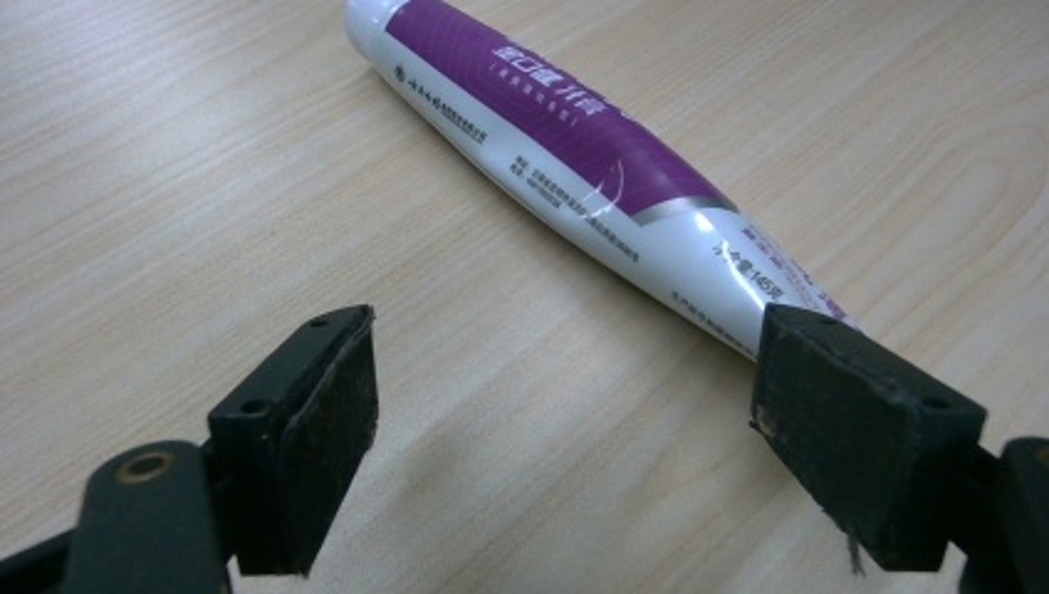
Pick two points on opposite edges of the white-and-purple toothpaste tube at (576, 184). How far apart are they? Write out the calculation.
Physical size: about 3.4 cm
Opposite edges: (547, 223), (627, 116)
Size in pixels = sqrt((627 - 547)^2 + (223 - 116)^2) = 134 px
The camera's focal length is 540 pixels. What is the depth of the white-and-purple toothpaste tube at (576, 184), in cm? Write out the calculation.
Distance from the camera = focal length * physical size / size in pixels = 540 * 3.4 / 134 = 13.7 cm
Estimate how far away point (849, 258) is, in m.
0.147
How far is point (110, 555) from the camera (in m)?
0.048
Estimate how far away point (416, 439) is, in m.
0.125
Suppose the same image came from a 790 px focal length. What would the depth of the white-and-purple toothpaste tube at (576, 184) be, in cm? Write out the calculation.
Distance from the camera = focal length * physical size / size in pixels = 790 * 3.4 / 134 = 20.0 cm
